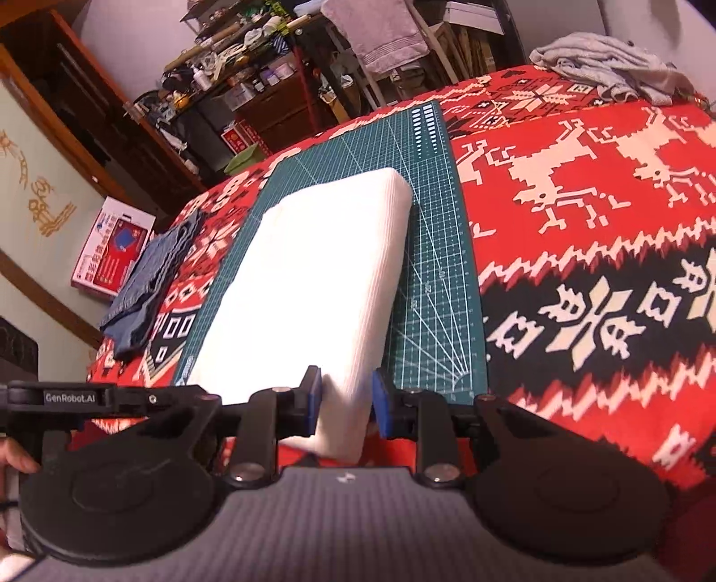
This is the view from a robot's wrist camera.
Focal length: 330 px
i need the depth for the spot at x=147, y=200
(1) 267.4 cm
(2) 509.5 cm
(1)

How far does the camera sit from the spot at x=530, y=402?
(1) 7.0 cm
(2) 14.2 cm
(2)

Need depth of the spot at x=102, y=163 from the camera.
(1) 151.7 cm
(2) 234.2 cm
(3) 361.5 cm
(2)

does the spot at x=192, y=234 exceed 30 cm in distance from the camera
(1) Yes
(2) No
(1)

How far from the camera would you say the spot at x=425, y=95 is?
(1) 46.5 cm
(2) 152.4 cm
(3) 84.1 cm
(4) 25.6 cm
(1)

